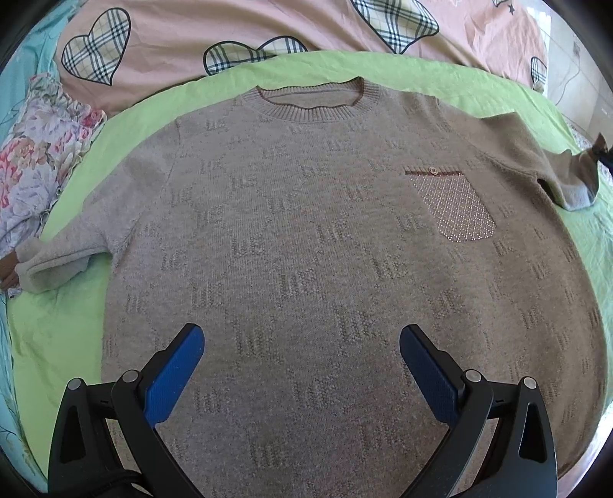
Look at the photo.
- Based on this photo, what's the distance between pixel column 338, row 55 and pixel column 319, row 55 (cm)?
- roughly 3.6 centimetres
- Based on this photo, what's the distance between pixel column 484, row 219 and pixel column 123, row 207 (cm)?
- roughly 36.5 centimetres
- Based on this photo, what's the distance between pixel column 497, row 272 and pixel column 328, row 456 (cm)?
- roughly 18.8 centimetres
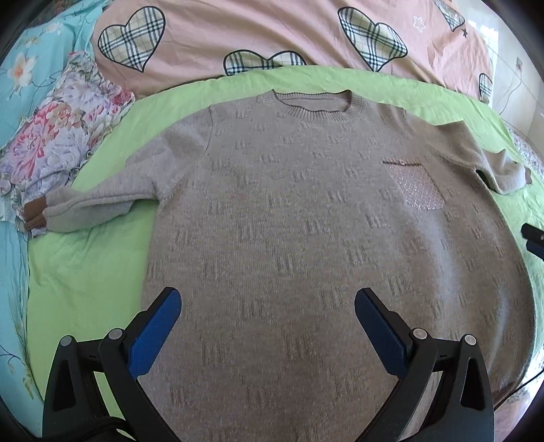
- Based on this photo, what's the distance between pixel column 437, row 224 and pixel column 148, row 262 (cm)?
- roughly 32.8 centimetres
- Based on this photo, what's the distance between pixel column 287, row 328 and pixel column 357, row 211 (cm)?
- roughly 13.6 centimetres
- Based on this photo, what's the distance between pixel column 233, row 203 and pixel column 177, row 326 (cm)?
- roughly 13.5 centimetres
